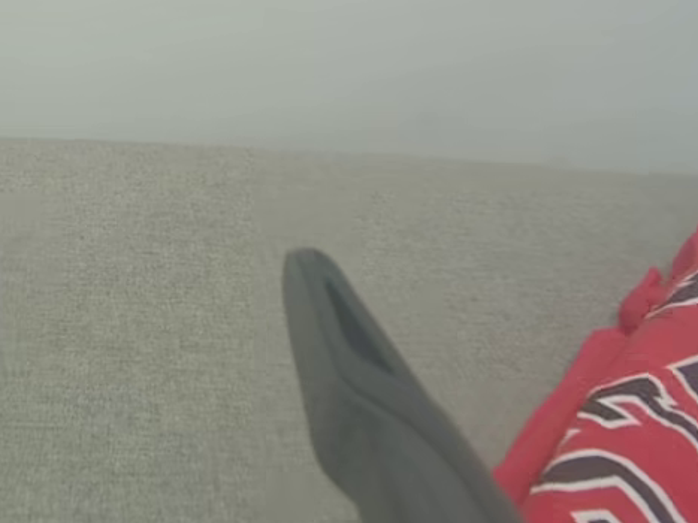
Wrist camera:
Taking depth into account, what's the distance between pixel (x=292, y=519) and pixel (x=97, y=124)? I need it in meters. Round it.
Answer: 0.45 m.
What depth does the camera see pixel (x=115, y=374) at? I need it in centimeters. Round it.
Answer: 24 cm.
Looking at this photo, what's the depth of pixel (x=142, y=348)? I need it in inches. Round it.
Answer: 10 in.
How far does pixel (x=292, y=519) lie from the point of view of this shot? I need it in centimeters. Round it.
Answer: 22 cm.
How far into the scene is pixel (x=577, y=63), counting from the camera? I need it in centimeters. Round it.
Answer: 66 cm.
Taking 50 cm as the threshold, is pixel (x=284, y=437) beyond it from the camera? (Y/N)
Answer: N.
